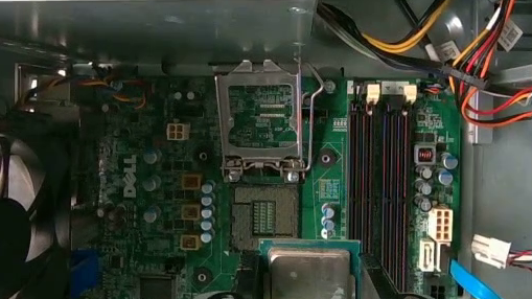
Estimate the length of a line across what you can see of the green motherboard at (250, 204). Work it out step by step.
True size ≈ 22.1 cm
Edge pixels: (97, 204), (458, 204)
Size in pixels = 458 − 97 = 361 px
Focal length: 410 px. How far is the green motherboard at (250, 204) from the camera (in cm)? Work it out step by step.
Depth = focal length × true size ÷ size in pixels = 410 × 22.1 ÷ 361 = 25.1 cm
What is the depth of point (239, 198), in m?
0.251
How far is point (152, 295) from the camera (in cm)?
25.3
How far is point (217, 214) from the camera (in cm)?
25.2
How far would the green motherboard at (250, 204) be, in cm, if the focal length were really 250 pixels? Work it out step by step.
Depth = focal length × true size ÷ size in pixels = 250 × 22.1 ÷ 361 = 15.3 cm
